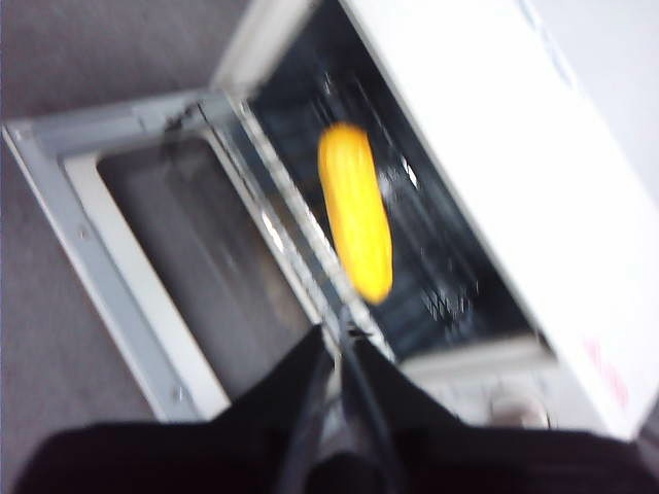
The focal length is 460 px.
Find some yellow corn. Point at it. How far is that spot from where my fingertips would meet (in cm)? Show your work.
Where the fingertips would meet: pixel (341, 357), depth ≈ 12.3 cm
Yellow corn: pixel (348, 180), depth ≈ 33.7 cm
Ahead = object depth - fingertip depth = 33.7 - 12.3 = 21.4 cm
Right of the fingertips ≈ 0.7 cm
Down from the fingertips ≈ -7.7 cm
Straight-line distance = sqrt(ahead^2 + right^2 + down^2) = sqrt(21.4^2 + 0.7^2 + (-7.7)^2) = 22.8 cm
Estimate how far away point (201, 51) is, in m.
0.44
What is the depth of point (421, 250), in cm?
45.4
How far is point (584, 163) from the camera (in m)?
0.33
